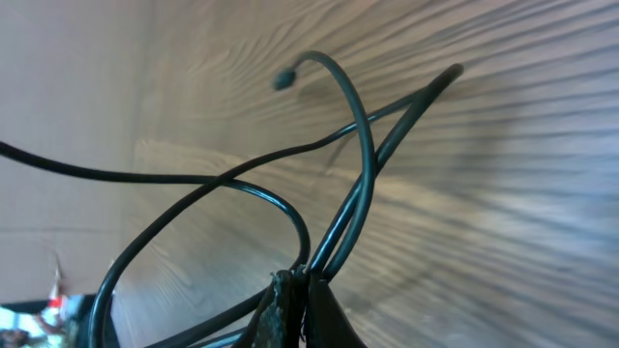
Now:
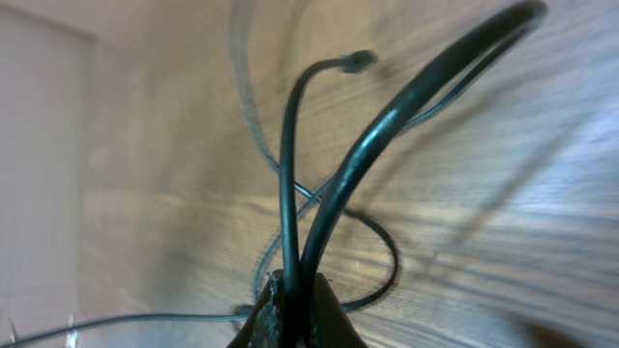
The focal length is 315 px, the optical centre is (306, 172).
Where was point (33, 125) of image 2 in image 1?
[90, 58]
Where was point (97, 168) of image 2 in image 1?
[148, 112]
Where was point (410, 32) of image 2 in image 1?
out of view
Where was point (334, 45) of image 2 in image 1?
out of view
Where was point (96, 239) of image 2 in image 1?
[140, 187]
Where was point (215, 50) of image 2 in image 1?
out of view
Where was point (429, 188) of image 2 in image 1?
out of view
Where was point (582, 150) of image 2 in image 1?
out of view
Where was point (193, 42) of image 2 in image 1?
out of view
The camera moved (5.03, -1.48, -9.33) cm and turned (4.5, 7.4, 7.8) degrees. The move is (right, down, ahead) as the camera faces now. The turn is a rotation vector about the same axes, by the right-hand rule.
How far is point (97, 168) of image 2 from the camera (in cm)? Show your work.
Same point in image 1: (148, 112)
Lens distortion: small
Without the rotation = (148, 112) rotated by (-4.5, -7.4, -7.8) degrees = (90, 160)
Parallax in y = 160 - 168 = -8 px, too small to triangulate
Estimated depth ~ 69.1 cm
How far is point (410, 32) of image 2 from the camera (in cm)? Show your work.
Same point in image 1: out of view, so can't triangulate
Estimated depth ~ 19.1 cm
